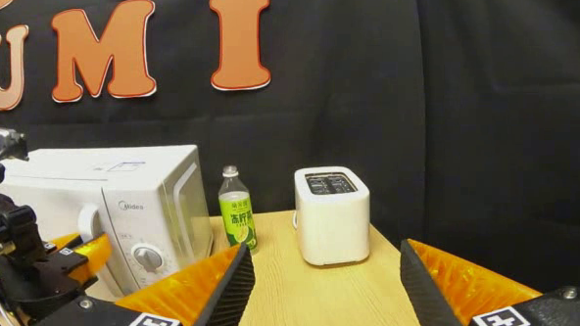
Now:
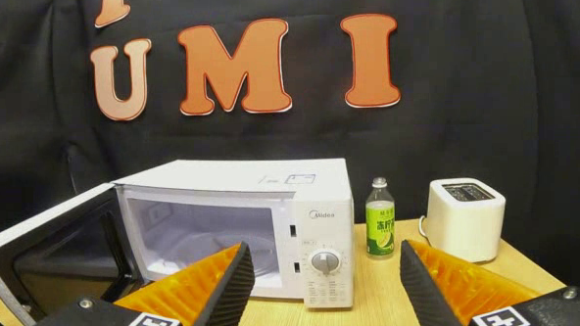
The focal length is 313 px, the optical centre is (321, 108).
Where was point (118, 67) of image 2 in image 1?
[1, 55]
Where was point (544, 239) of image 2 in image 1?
[439, 236]
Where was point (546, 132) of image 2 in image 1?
[437, 117]
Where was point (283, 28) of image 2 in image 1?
[150, 8]
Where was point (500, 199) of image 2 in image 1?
[364, 191]
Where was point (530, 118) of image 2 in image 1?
[419, 102]
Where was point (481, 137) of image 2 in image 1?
[361, 122]
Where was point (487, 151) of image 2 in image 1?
[367, 138]
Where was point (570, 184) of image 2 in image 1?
[467, 172]
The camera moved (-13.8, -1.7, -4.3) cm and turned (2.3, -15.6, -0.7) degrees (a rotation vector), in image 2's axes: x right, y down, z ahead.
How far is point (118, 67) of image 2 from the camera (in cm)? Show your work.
Same point in image 1: (1, 55)
Lens distortion: too large to triangulate
Depth by eye ≈ 90.9 cm
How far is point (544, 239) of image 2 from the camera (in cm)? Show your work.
Same point in image 1: (439, 236)
Lens distortion: too large to triangulate
Depth by eye ≈ 75.3 cm
